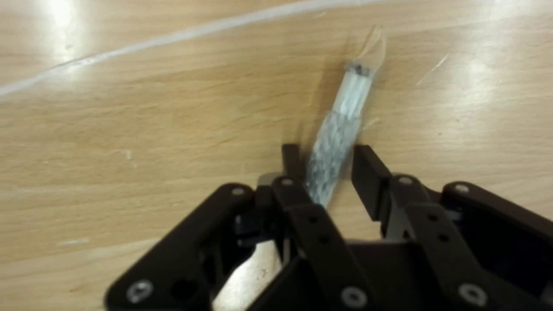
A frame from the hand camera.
[INFO] distance camera to the point at 302,53: 15.2 cm
[INFO] direct distance the point at 263,218–the point at 34,84: 13.3 cm
[INFO] line length the point at 302,53 to the point at 414,75: 5.6 cm
[INFO] real distance the point at 170,197 to the point at 493,138: 17.3 cm
[INFO] depth reading for the point at 414,75: 15.5 cm
[INFO] the point at 263,218 depth value: 12.0 cm
[INFO] the point at 493,138 z distance from camera: 16.1 cm
[INFO] depth to the point at 34,84: 15.6 cm
